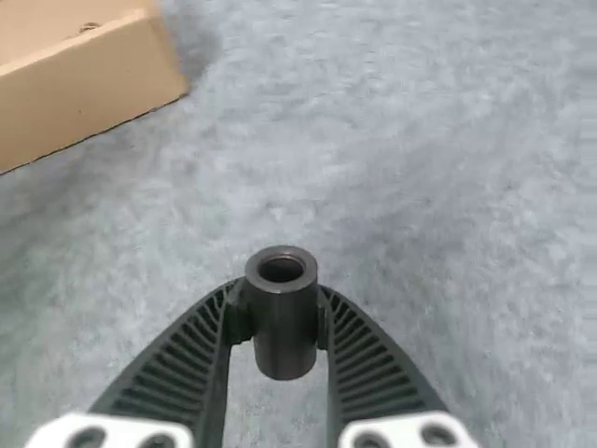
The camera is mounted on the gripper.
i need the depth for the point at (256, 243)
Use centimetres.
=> The camera is 25.2 centimetres from the point at (256, 243).
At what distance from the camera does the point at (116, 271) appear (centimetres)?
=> 25.0 centimetres or so.
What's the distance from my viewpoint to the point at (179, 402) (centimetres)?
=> Roughly 8.4 centimetres from the viewpoint.
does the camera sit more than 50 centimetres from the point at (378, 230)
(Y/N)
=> N
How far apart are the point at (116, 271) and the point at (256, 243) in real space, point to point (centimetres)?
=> I'd say 8.5 centimetres.
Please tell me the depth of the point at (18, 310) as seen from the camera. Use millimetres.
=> Estimated at 244 millimetres.
